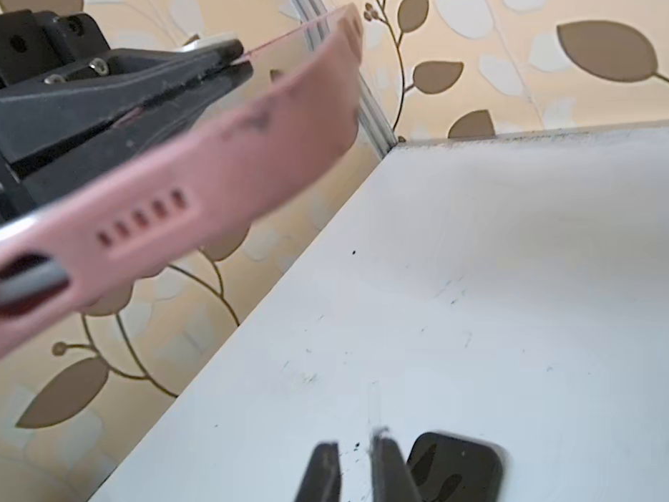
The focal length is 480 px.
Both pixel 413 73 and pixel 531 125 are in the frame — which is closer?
pixel 531 125

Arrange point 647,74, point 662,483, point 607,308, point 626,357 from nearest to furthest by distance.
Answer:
1. point 662,483
2. point 626,357
3. point 607,308
4. point 647,74

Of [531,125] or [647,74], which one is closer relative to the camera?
[647,74]

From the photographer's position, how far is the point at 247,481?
0.492 m

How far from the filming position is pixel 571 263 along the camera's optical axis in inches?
17.84

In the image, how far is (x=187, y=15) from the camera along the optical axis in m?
0.688

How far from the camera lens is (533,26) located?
0.564 m

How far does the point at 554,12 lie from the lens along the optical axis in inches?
21.12

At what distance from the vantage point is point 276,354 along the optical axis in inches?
24.12

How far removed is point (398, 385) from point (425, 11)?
481 millimetres

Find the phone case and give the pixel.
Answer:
[170, 192]

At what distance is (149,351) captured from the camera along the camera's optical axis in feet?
2.357

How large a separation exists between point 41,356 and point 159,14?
1.494ft

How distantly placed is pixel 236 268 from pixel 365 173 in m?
0.302

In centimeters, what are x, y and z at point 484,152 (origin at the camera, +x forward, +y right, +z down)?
(67.6, 21.8, -13.5)

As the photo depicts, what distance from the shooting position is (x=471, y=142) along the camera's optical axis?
720 mm

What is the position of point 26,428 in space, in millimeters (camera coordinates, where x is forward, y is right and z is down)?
(643, -381, 202)

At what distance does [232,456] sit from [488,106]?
549mm
